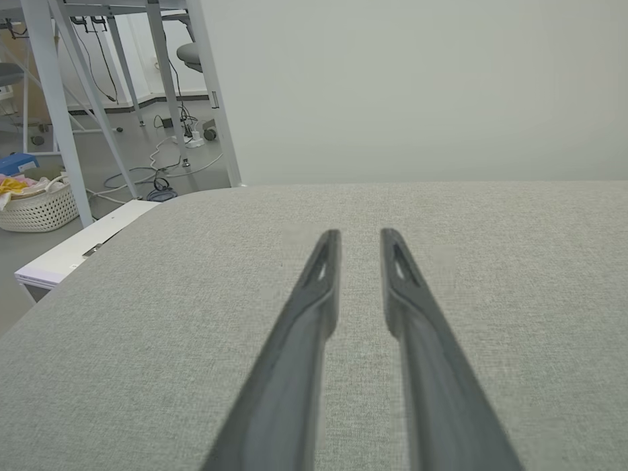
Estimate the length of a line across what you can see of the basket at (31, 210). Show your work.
Actual size ≈ 13.8 cm
Opposite edges: (28, 193), (36, 232)
Size in pixels = sqrt((36 - 28)^2 + (232 - 193)^2) = 40 px
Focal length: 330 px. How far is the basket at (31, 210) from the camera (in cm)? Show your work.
Depth = focal length * actual size / size in pixels = 330 * 13.8 / 40 = 113.8 cm
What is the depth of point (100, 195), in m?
1.37
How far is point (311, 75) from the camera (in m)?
0.64
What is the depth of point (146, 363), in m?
0.24
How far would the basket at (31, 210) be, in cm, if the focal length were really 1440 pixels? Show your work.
Depth = focal length * actual size / size in pixels = 1440 * 13.8 / 40 = 496.8 cm
